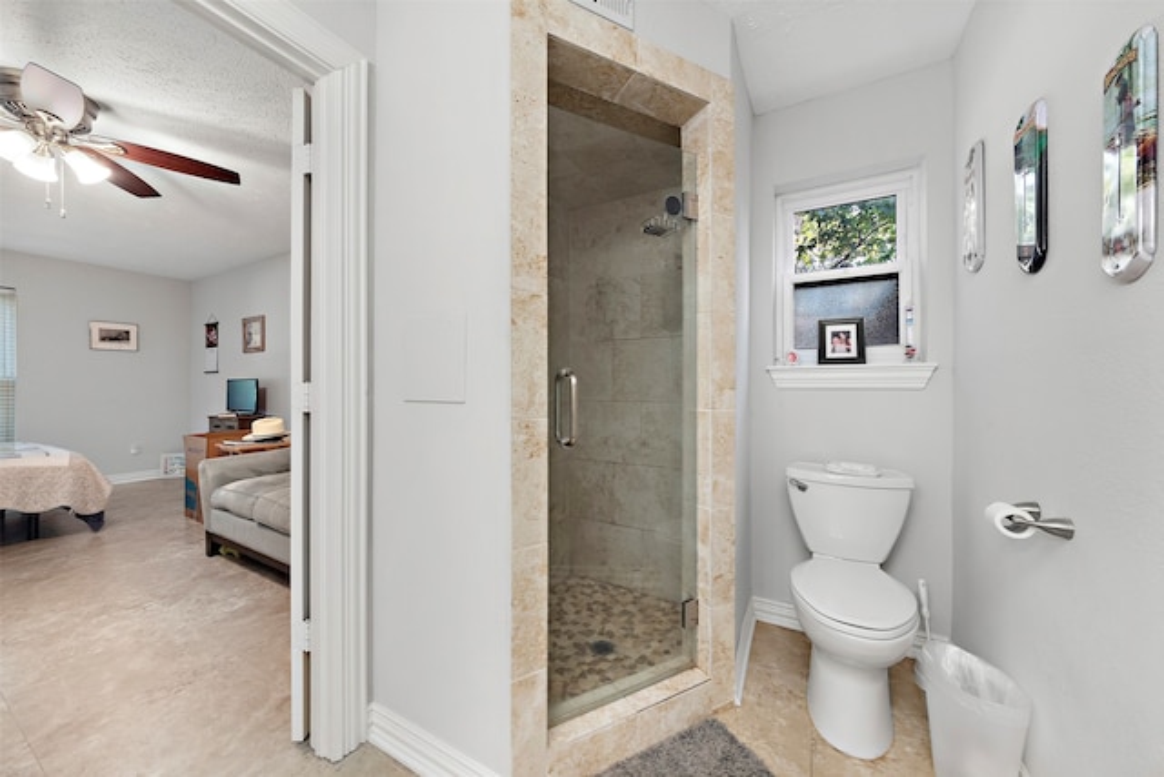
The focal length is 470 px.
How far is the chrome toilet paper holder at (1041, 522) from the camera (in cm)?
112.9
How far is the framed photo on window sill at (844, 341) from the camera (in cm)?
219.7
